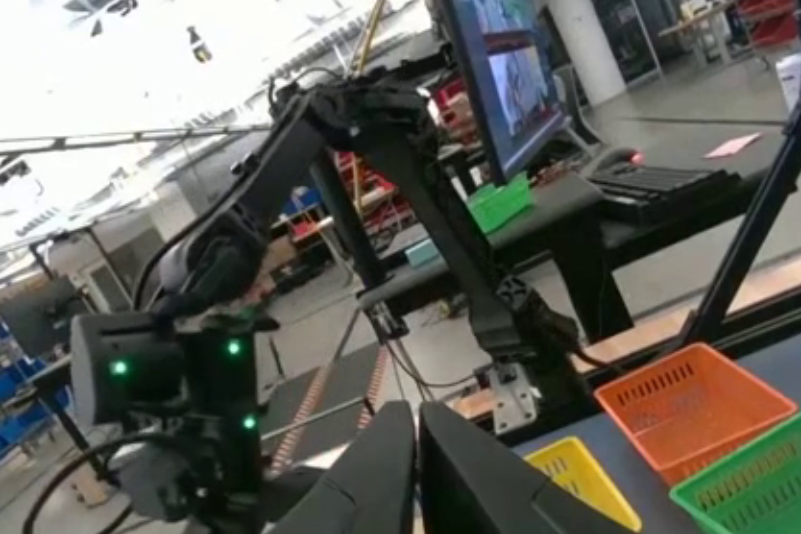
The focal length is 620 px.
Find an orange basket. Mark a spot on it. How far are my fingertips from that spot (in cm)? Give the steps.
Where the fingertips would meet: at (416, 428), depth ≈ 11.0 cm
Orange basket: at (688, 408), depth ≈ 60.1 cm
Forward = object depth - fingertip depth = 60.1 - 11.0 = 49.1 cm
Right of the fingertips ≈ 31.1 cm
Down from the fingertips ≈ 6.7 cm
Distance = √(forward² + right² + down²) = √(49.1² + 31.1² + 6.7²) = 58.5 cm
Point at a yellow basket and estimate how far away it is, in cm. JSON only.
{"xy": [565, 460], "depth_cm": 57.1}
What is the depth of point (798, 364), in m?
0.58
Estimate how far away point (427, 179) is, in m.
0.60
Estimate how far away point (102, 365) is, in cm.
40.9
